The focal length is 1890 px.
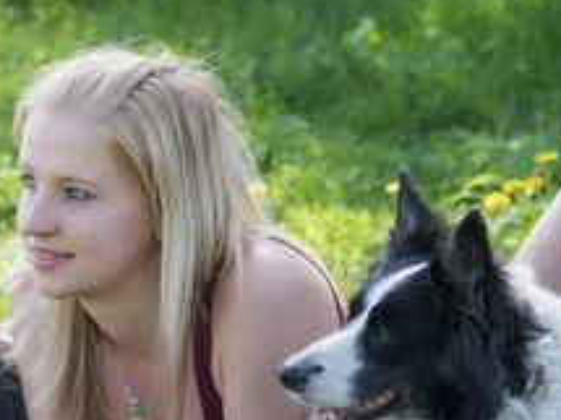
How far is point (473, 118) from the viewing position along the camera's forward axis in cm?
752

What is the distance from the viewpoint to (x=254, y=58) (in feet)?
26.8

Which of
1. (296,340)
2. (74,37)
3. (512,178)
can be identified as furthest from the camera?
(74,37)

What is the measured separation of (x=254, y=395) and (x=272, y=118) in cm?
373

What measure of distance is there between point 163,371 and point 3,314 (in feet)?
5.40

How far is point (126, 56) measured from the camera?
13.0ft

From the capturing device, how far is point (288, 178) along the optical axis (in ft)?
22.1

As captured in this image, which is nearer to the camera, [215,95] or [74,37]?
[215,95]

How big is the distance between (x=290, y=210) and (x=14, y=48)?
2.60 m

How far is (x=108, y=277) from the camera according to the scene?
12.7ft

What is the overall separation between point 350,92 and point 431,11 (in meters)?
0.68

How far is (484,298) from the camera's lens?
3.31 m

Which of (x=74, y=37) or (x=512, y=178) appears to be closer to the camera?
(x=512, y=178)

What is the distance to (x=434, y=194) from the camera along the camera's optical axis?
665cm

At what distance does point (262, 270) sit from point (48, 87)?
586mm

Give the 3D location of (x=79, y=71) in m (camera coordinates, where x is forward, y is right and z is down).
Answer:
(3.90, -0.42, -0.29)

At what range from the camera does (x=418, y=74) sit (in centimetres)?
770

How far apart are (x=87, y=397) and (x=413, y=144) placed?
3.42 meters

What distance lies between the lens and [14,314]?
168 inches

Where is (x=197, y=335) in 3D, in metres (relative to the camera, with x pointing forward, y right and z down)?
(3.98, -0.18, 0.26)

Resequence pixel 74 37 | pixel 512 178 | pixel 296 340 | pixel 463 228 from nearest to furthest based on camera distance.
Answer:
pixel 463 228 → pixel 296 340 → pixel 512 178 → pixel 74 37

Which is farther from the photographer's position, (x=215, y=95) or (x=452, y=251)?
(x=215, y=95)

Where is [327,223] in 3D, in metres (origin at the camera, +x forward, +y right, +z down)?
(6.20, 0.15, 0.04)
